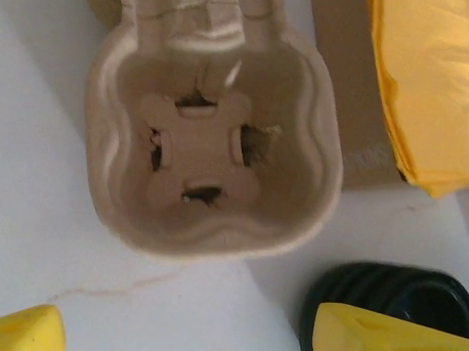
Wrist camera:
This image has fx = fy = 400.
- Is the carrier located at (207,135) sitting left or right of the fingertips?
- right
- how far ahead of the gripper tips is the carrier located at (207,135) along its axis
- about 12.4 cm
